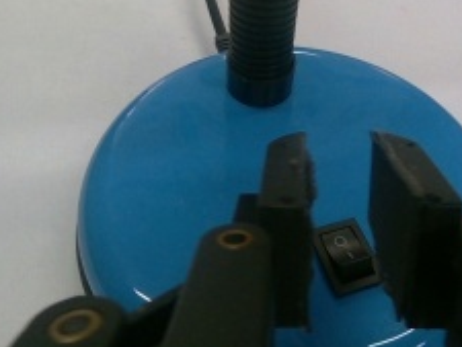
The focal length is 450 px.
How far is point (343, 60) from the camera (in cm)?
18.1
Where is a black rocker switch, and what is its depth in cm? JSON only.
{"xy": [345, 255], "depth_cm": 12.2}
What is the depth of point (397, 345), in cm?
11.4
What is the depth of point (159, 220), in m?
0.128
